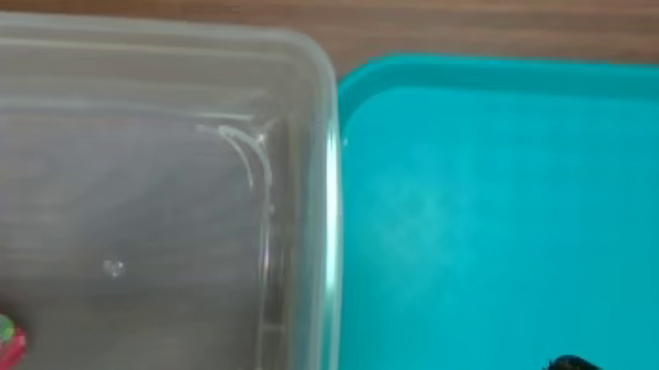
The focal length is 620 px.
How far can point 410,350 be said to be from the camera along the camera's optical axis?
0.31 m

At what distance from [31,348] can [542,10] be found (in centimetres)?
31.8

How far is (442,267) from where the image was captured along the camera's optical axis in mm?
317

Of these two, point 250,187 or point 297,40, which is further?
point 250,187

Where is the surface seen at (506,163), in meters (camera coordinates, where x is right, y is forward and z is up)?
(0.089, 0.325, 0.011)

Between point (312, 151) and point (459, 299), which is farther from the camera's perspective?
point (459, 299)

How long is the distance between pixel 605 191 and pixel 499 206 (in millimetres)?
54

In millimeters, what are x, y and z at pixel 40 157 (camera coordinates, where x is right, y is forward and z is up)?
(-150, 302, 14)

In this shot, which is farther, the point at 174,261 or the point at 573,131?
the point at 573,131

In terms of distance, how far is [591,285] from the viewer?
0.32 meters

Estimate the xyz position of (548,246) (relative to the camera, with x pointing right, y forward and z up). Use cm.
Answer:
(10.8, 32.3, -3.0)

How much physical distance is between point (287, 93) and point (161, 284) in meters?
0.12

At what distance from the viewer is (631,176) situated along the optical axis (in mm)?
330

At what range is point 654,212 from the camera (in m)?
0.33

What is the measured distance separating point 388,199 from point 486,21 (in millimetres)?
109

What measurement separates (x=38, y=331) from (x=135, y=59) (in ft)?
0.50

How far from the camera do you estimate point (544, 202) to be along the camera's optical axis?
0.33m

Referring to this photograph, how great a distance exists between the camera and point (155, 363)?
30.0cm

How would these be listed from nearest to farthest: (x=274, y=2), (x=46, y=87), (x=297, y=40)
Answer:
(x=297, y=40) → (x=46, y=87) → (x=274, y=2)

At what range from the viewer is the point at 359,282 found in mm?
312

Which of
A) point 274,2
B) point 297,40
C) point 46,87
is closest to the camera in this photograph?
point 297,40

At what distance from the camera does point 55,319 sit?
0.30 m

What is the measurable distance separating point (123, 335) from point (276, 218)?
0.10 m
